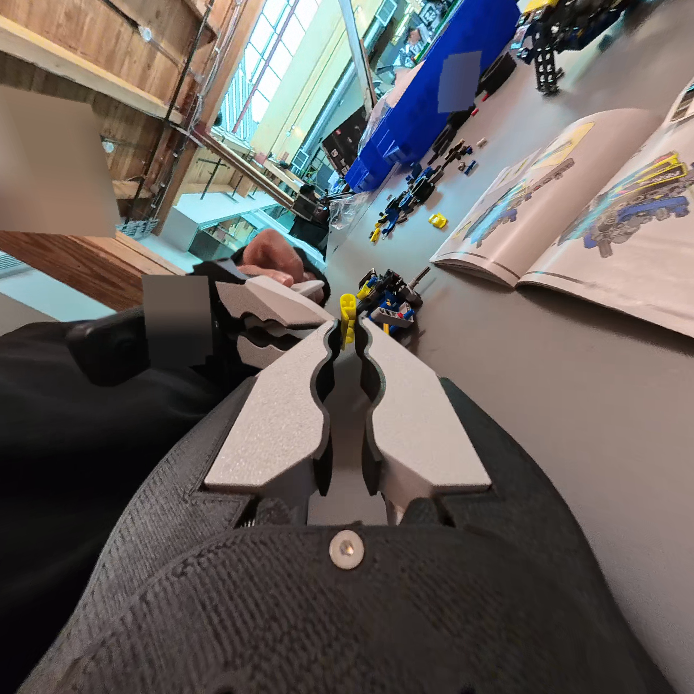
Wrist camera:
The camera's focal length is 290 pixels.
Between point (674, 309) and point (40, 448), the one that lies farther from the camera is point (40, 448).
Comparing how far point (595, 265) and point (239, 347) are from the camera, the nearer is point (595, 265).
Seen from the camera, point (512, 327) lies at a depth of 15.9 cm.
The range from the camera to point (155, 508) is 5.9 cm.
